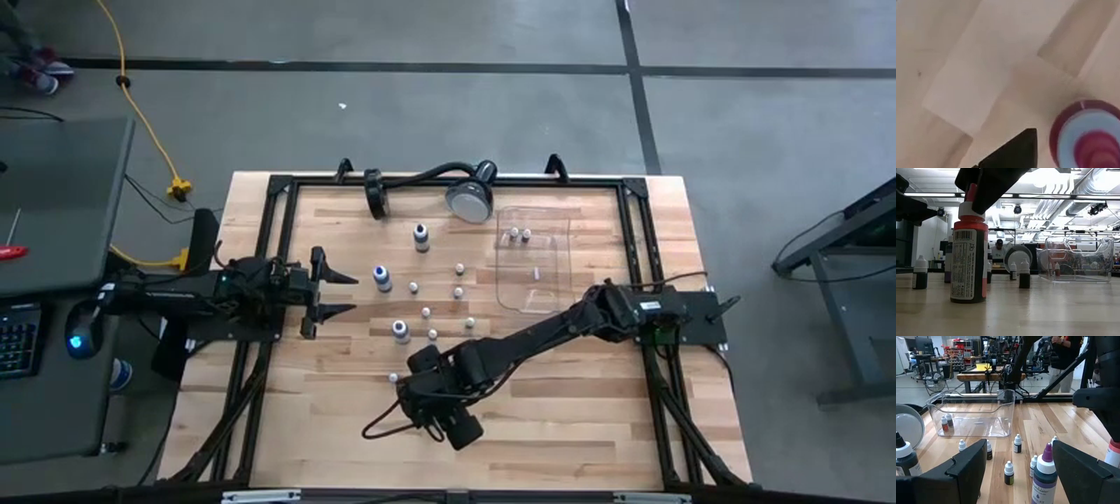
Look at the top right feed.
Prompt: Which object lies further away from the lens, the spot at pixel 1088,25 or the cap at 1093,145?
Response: In this photo, of the spot at pixel 1088,25 and the cap at 1093,145, the more distant one is the spot at pixel 1088,25.

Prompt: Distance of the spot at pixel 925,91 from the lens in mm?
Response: The spot at pixel 925,91 sits 210 mm from the camera.

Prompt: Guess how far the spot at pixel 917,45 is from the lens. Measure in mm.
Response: By my estimate, the spot at pixel 917,45 is 212 mm from the camera.

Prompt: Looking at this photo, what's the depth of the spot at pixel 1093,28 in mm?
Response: The camera's distance to the spot at pixel 1093,28 comes out to 188 mm.

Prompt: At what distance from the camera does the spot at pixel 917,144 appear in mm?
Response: The range from the camera to the spot at pixel 917,144 is 210 mm.

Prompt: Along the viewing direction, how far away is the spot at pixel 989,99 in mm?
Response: The scene depth at the spot at pixel 989,99 is 201 mm.

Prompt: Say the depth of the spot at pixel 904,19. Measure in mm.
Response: The z-distance from the camera to the spot at pixel 904,19 is 215 mm.

